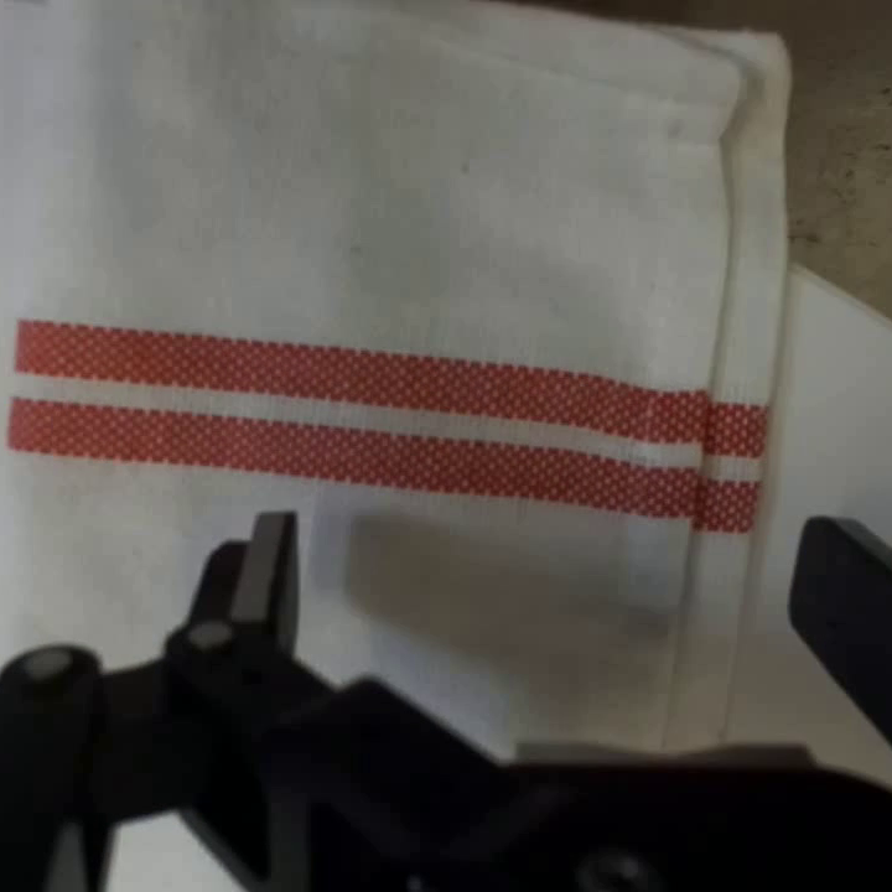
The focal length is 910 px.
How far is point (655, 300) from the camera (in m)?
0.17
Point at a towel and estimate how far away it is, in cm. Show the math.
Location: (400, 283)
Edge pixels: (14, 364), (771, 386)
Span in pixels = √((771 - 14)² + (386 - 364)²) = 757 px
Real span ≈ 14.4 cm
Depth = focal length × real span / span in pixels = 910 × 14.4 / 757 = 17.3 cm
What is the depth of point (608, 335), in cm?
17.3
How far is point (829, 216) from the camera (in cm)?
94.1
